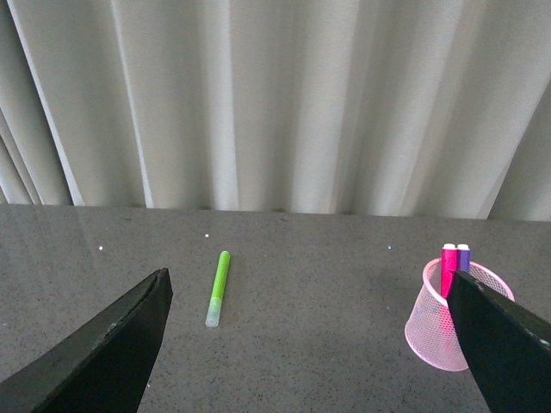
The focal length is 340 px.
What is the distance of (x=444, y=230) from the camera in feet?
2.084

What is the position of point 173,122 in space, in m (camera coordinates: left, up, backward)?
(0.170, 0.149, -0.575)

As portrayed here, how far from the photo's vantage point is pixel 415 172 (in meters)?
0.613

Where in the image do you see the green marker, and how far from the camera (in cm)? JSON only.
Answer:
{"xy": [219, 288], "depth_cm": 46.8}

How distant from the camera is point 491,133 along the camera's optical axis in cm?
57.7

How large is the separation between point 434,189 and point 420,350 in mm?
365

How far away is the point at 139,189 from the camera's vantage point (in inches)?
26.06

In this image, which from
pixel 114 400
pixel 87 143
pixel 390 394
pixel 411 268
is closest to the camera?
pixel 114 400

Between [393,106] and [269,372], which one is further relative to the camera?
[393,106]

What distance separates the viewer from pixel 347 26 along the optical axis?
47.6 cm

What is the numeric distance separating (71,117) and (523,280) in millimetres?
758

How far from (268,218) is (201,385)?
34.0 cm

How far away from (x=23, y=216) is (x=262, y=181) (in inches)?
17.00

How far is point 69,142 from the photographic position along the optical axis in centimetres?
56.8

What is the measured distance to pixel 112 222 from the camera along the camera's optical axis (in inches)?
23.95

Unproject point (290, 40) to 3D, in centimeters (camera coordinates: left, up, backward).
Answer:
(-2.3, 25.3, -50.7)

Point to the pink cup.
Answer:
(440, 331)

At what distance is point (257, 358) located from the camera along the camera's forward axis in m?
0.390

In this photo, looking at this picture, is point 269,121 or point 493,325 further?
point 269,121
